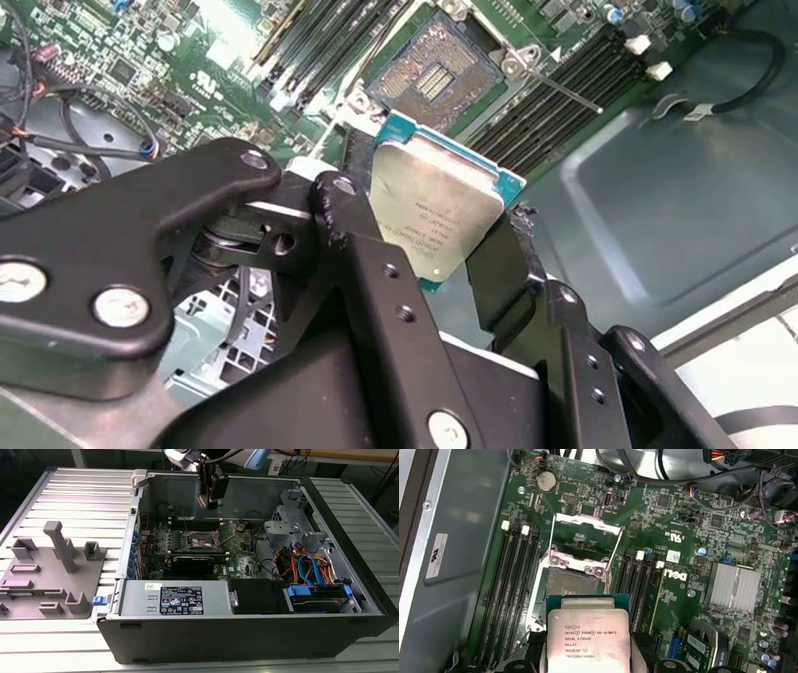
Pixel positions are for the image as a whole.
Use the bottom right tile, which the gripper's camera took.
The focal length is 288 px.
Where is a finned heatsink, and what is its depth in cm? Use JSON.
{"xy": [735, 588], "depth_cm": 28.0}
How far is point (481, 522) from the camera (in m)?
0.260
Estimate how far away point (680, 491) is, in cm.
29.9
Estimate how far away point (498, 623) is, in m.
0.294
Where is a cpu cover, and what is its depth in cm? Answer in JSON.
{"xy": [584, 536], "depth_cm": 29.8}
